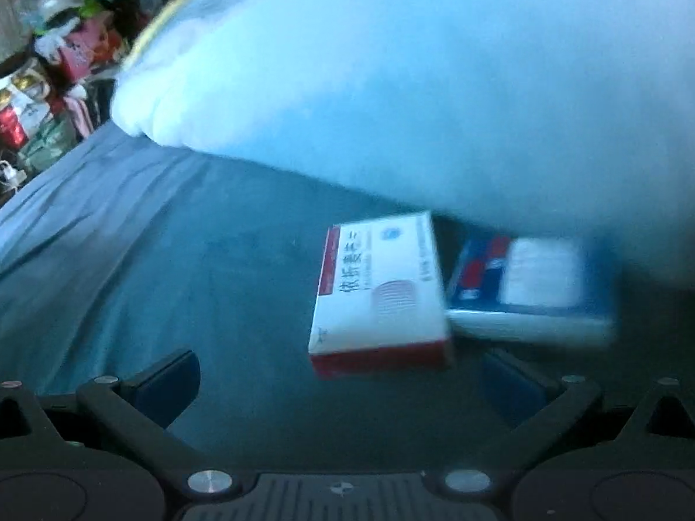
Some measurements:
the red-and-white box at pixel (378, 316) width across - 0.057 metres.
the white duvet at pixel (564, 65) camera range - 0.178 metres.
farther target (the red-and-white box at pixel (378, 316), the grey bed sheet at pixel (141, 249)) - The grey bed sheet.
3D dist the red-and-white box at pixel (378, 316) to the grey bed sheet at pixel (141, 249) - 0.235 metres.
